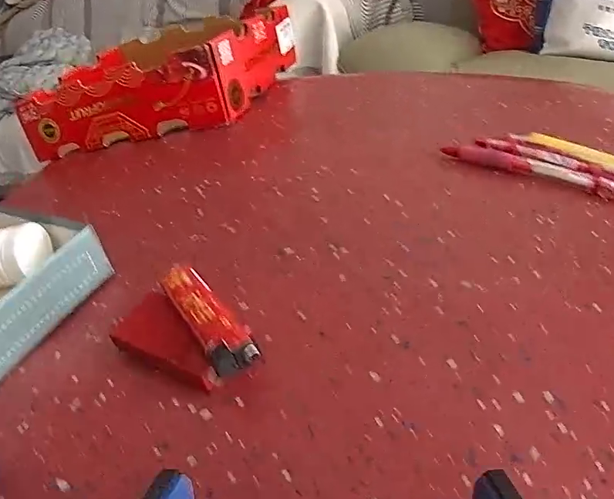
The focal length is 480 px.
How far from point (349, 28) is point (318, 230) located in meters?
0.941

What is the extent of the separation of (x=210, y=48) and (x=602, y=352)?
0.407 meters

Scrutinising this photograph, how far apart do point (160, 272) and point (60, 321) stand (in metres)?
0.067

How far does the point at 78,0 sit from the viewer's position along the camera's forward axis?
73.40 inches

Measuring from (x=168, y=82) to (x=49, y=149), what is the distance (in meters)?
0.207

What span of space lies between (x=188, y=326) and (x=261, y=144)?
23.4 centimetres

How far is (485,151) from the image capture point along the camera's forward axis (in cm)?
30.6

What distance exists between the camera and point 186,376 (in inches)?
7.48

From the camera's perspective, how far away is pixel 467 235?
24.6 centimetres

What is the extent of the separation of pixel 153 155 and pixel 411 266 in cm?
31.2

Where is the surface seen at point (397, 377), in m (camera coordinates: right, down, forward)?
(0.035, 0.049, 0.177)

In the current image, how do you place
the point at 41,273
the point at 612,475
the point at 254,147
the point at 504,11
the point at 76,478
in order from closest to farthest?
the point at 612,475, the point at 76,478, the point at 41,273, the point at 254,147, the point at 504,11

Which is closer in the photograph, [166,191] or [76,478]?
[76,478]

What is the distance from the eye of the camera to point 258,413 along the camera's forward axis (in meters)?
0.175

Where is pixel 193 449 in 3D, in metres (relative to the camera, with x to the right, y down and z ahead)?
(-0.044, 0.074, 0.165)

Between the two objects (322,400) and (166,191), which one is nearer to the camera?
(322,400)

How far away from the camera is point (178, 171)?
1.297 ft

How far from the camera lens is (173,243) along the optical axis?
29.5 centimetres

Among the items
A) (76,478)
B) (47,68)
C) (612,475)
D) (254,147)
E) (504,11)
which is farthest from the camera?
(47,68)

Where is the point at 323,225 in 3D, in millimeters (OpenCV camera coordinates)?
(9, -14, 276)

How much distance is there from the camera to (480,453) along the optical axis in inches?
5.59

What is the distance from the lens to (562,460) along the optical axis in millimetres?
132
